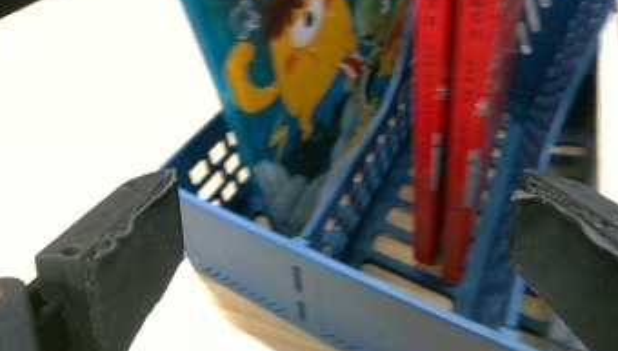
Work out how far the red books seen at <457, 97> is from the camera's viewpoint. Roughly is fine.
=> Depth: 15 cm.
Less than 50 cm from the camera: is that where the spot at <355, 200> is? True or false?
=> True.
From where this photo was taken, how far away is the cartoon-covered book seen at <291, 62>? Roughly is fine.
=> About 21 cm from the camera.
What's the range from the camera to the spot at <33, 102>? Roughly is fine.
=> About 38 cm.
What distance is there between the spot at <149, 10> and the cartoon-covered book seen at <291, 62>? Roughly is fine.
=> The distance is about 39 cm.
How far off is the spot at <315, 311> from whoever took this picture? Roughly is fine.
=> Somewhere near 20 cm.
